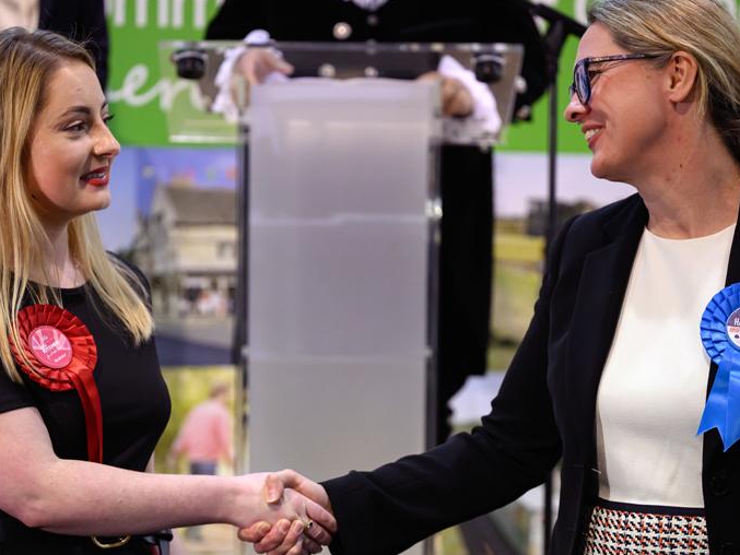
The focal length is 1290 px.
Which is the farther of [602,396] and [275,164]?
[275,164]

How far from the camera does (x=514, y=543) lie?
16.2 feet

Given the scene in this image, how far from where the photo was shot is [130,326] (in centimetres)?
215

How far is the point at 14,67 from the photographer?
6.70 ft

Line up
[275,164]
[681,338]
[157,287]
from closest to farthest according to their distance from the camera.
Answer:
[681,338], [275,164], [157,287]

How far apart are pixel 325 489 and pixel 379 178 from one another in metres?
0.78

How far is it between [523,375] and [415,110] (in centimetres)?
78

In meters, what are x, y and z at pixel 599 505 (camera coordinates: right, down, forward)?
(0.36, 0.36, 2.02)

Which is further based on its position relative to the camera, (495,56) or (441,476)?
(495,56)

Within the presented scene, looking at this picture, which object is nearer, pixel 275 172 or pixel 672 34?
pixel 672 34

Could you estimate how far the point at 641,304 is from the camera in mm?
2055

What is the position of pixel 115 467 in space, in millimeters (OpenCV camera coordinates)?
(-400, 298, 2026)

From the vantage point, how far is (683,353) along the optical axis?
6.50ft

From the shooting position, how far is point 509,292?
4.92 metres

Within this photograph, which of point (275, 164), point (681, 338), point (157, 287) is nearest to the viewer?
point (681, 338)

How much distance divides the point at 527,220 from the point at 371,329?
214cm

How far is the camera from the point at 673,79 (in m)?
2.03

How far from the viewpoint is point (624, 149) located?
2.06 m

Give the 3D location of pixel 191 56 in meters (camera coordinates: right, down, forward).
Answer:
(-0.40, -0.49, 2.88)

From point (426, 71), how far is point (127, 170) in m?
2.10

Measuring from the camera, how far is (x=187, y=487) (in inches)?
79.7

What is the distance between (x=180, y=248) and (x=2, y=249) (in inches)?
113

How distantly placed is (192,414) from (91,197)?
276 cm
